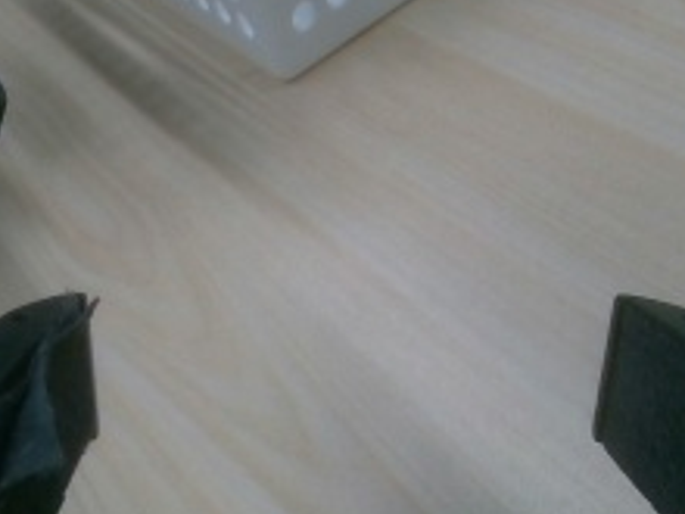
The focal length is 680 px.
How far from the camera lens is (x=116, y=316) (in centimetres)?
19.7

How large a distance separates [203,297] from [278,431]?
0.049 meters

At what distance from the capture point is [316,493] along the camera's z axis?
0.507 feet

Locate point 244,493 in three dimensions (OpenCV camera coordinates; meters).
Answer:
(-0.023, 0.056, 0.157)

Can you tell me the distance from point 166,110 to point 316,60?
0.058m

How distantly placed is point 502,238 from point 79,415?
130 mm

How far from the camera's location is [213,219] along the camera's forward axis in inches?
8.35

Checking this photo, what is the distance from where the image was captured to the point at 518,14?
240 millimetres

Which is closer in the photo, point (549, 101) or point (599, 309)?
point (599, 309)

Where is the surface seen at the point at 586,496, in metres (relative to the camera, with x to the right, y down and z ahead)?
(0.051, 0.050, 0.144)

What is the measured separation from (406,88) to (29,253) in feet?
0.452

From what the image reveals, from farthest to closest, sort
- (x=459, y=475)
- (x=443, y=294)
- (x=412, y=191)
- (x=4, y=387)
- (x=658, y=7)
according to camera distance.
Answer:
(x=658, y=7) > (x=412, y=191) > (x=443, y=294) > (x=459, y=475) > (x=4, y=387)

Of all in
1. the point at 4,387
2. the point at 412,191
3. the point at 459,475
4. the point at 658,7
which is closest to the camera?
the point at 4,387

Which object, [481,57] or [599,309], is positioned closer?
[599,309]

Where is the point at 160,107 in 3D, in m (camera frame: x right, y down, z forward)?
(-0.069, -0.056, 0.252)

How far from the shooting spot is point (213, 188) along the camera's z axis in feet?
0.723

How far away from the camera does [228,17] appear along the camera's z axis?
0.788ft

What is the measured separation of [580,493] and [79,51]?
257 mm

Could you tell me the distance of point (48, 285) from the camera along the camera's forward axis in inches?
8.26

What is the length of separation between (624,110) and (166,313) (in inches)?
5.72

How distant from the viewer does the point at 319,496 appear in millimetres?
154

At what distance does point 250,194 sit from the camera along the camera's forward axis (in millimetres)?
216

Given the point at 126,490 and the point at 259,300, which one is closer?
the point at 126,490
